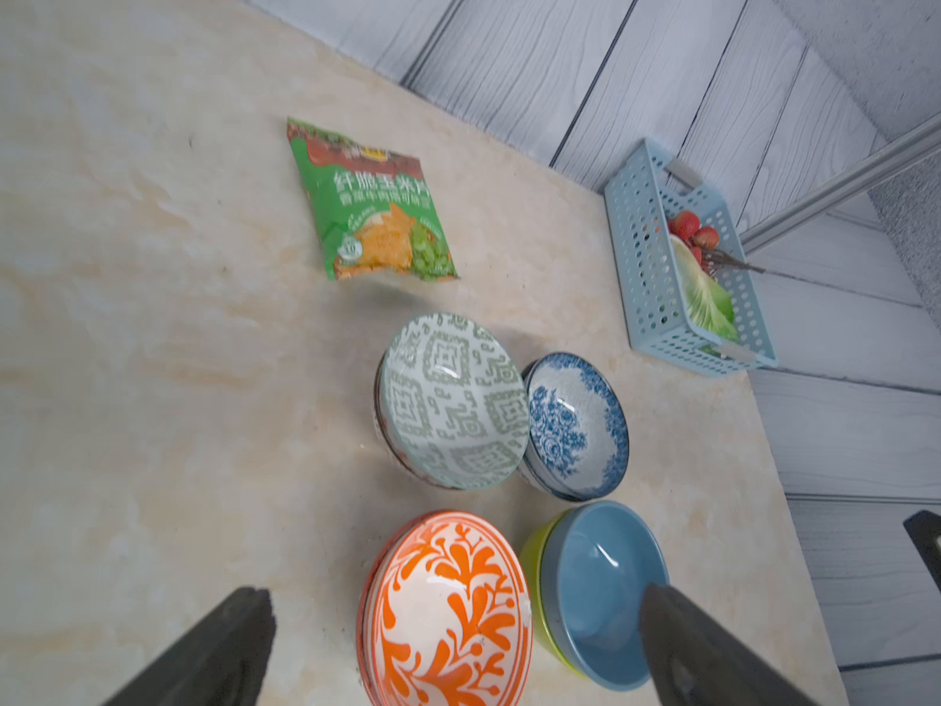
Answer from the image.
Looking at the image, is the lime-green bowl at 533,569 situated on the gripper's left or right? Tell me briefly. Confirmed: right.
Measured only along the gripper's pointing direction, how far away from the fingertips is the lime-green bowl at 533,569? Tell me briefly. I'd say 12.9cm.
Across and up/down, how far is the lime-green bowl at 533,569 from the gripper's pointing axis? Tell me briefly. Move 6.8cm right and 16.0cm down.
